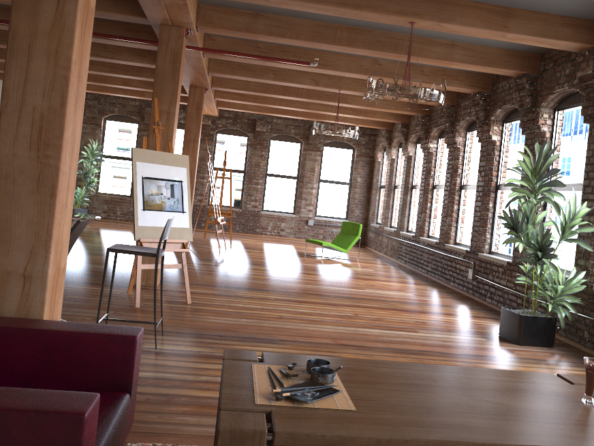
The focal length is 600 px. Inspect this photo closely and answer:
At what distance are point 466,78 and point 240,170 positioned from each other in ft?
28.6

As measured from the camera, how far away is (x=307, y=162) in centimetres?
1657

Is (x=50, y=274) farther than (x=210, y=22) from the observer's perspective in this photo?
No

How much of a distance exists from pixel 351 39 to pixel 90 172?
404 inches

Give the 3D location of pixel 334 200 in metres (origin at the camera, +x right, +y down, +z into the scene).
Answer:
(1.06, -0.62, 16.88)

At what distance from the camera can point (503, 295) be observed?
810 centimetres

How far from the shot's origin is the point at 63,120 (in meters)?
2.77

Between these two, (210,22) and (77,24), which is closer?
(77,24)

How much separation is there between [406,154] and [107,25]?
7.34 meters

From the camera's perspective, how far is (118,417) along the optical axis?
7.78 ft

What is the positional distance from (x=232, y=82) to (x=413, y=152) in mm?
4388

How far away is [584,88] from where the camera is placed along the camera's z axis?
6.32 m

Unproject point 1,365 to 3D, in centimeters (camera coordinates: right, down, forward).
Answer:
(-123, 59, 259)

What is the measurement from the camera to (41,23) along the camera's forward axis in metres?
2.74

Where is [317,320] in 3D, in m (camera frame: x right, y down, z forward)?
(0.22, 1.00, 6.30)

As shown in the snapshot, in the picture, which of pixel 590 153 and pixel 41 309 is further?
pixel 590 153

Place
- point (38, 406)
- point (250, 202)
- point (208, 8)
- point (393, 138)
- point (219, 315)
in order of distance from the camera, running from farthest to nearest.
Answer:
point (250, 202) → point (393, 138) → point (208, 8) → point (219, 315) → point (38, 406)

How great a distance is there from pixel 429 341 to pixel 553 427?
3732 millimetres

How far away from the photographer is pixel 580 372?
524 cm

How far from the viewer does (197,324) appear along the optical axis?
5.54 meters

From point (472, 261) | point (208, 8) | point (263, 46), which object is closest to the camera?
point (208, 8)

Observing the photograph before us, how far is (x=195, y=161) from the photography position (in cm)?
1151

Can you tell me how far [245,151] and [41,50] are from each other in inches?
547
